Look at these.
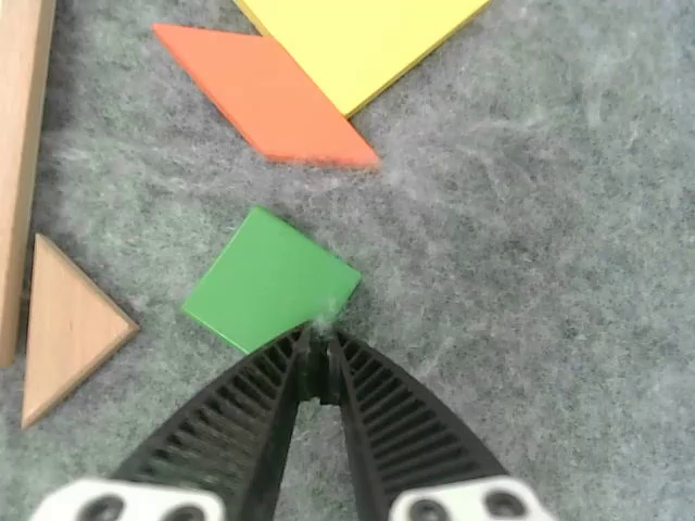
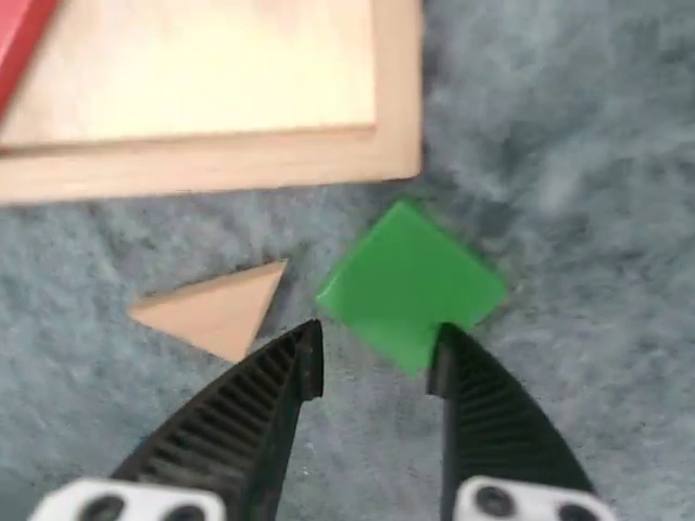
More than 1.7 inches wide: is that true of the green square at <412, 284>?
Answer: no
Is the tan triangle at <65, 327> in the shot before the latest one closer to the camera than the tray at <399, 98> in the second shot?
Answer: no
